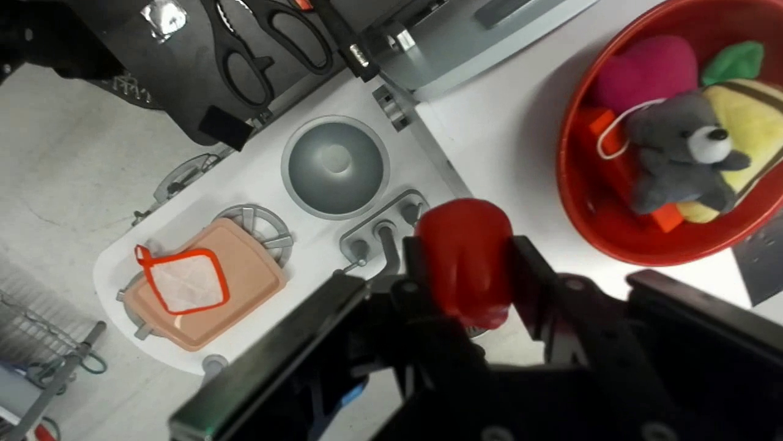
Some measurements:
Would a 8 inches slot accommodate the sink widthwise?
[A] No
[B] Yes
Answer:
[B] Yes
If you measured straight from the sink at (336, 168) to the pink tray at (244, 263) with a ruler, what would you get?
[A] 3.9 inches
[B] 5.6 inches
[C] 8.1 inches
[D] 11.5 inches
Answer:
[C] 8.1 inches
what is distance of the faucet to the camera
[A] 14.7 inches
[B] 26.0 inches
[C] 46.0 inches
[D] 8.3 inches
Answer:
[B] 26.0 inches
